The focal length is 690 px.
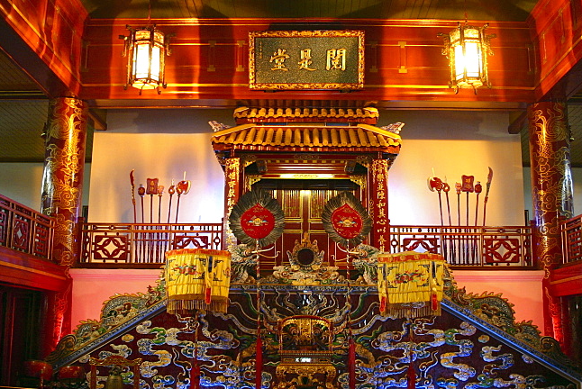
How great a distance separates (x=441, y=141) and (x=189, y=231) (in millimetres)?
4659

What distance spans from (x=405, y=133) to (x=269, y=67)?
2.93 metres

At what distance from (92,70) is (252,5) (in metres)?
2.57

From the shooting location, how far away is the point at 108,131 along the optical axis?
12.0 metres

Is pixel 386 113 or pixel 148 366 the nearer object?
pixel 148 366

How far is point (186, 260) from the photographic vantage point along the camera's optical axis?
7.26 metres

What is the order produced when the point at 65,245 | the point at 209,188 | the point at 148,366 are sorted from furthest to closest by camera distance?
1. the point at 209,188
2. the point at 65,245
3. the point at 148,366

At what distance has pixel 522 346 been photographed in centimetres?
794

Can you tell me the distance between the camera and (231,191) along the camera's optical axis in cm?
1024

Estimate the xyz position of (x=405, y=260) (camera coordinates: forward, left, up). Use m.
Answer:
(7.44, -1.23, -0.71)

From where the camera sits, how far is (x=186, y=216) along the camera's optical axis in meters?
11.6

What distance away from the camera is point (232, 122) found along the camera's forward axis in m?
12.1

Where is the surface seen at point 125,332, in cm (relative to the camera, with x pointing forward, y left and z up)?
(814, 193, -161)

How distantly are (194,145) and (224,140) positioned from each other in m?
1.77

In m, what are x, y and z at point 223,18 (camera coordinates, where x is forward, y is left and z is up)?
(10.47, 1.01, 2.66)

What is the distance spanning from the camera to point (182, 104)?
34.9 feet

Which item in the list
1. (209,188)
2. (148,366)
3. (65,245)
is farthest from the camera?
(209,188)

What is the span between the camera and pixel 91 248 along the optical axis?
32.8 feet

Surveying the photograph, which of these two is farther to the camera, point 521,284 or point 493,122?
point 493,122

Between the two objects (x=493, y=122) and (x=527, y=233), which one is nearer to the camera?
(x=527, y=233)

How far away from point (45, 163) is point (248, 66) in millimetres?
3240

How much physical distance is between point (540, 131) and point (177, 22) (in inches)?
221

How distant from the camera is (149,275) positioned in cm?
991
